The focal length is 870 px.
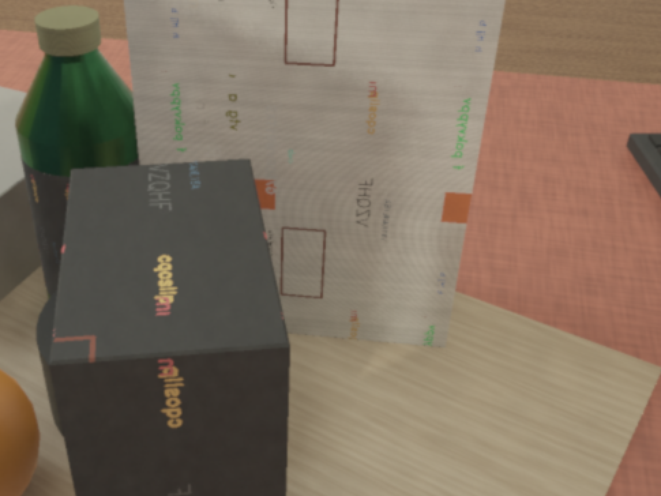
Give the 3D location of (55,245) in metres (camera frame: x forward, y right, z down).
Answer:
(0.442, -0.144, -0.001)

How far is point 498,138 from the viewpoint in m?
0.68

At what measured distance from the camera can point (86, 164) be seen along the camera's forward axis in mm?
412

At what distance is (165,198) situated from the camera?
0.27 m

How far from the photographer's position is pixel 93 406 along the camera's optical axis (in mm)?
221

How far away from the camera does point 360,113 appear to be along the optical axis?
1.311 feet

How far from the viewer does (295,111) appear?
15.78 inches

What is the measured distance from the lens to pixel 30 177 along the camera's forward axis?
0.42m

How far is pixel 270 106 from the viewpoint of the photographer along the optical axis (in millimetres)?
401

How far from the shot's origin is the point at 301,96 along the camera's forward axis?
0.40m

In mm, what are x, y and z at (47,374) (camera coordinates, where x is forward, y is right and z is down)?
(390, -131, 58)
